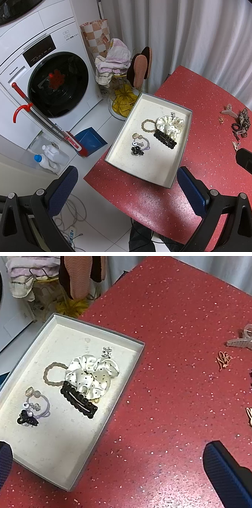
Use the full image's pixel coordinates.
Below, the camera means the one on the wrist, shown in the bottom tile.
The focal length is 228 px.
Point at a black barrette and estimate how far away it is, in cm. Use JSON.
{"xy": [78, 402], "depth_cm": 39.5}
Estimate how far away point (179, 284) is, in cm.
53.0
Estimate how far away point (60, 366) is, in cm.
44.2
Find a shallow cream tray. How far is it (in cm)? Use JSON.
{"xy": [28, 433], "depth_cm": 39.0}
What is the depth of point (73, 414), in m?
0.398
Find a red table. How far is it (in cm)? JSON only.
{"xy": [179, 385], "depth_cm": 40.8}
